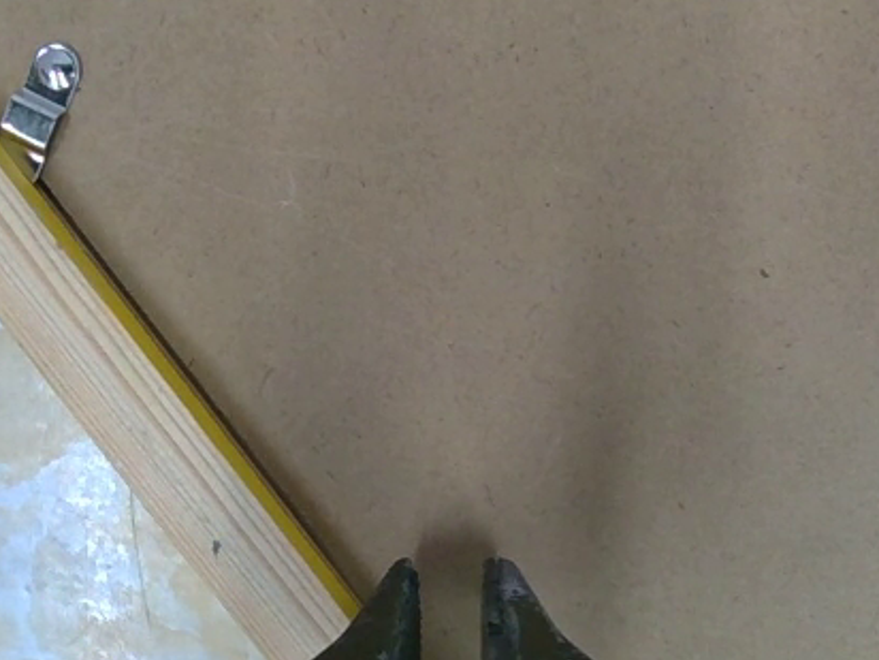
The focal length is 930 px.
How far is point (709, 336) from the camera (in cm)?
15.1
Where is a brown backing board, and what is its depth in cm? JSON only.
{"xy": [754, 283], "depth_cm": 14.9}
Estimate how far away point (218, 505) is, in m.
0.153
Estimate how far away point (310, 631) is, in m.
0.158
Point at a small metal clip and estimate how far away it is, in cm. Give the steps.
Location: (39, 101)
Edges: (19, 149), (64, 45)
Size in the image = √((64 - 19)² + (149 - 45)²) = 113 px
Actual size ≈ 1.8 cm
Distance = focal length × actual size / size in the image = 930 × 1.8 / 113 = 14.8 cm
